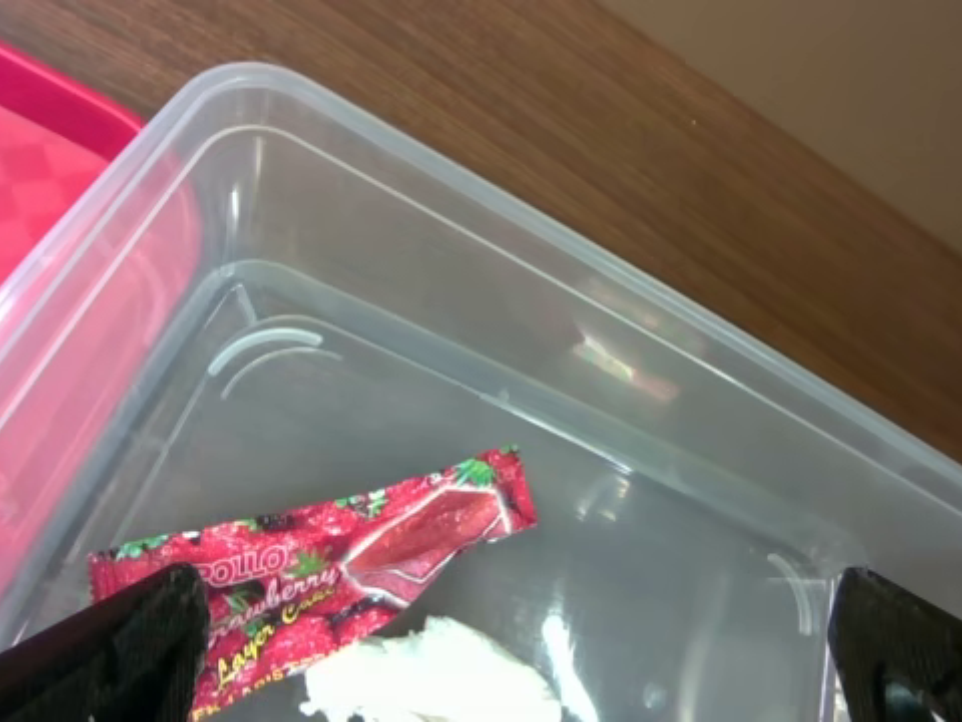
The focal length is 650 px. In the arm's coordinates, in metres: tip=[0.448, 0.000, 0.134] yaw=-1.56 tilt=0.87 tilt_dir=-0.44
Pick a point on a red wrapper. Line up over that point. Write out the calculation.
Red wrapper: pixel (313, 570)
Spot straight below the gripper: (345, 586)
Error right in the picture ~ -0.009 m
Error up in the picture ~ 0.005 m
Picture right, in the arm's axes = (cos(yaw), sin(yaw)) = (cos(-1.56), sin(-1.56)) = (0.011, -1.000)
Picture up, in the arm's axes = (-sin(yaw), cos(yaw)) = (1.000, 0.011)
Move = error right * picture right + error up * picture up = -0.009 * (0.011, -1.000) + 0.005 * (1.000, 0.011) = (0.005, 0.009) m
New position = tip + move = (0.448, 0.000) + (0.005, 0.009) = (0.453, 0.009) m
Distance to move = sqrt(0.005**2 + 0.009**2) = 0.010 m
Lined up already (within 0.02 m)? 0.010 < 0.02, so yes
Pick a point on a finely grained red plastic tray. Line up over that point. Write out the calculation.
Finely grained red plastic tray: pixel (1, 133)
Spot straight below the gripper: (345, 586)
Error right in the picture ~ -0.117 m
Error up in the picture ~ 0.136 m
Picture right, in the arm's axes = (cos(yaw), sin(yaw)) = (cos(-1.56), sin(-1.56)) = (0.011, -1.000)
Picture up, in the arm's axes = (-sin(yaw), cos(yaw)) = (1.000, 0.011)
Move = error right * picture right + error up * picture up = -0.117 * (0.011, -1.000) + 0.136 * (1.000, 0.011) = (0.135, 0.118) m
New position = tip + move = (0.448, 0.000) + (0.135, 0.118) = (0.583, 0.118) m
Distance to move = sqrt(0.135**2 + 0.118**2) = 0.179 m
Lined up already (within 0.02 m)? 0.179 >= 0.02, so no
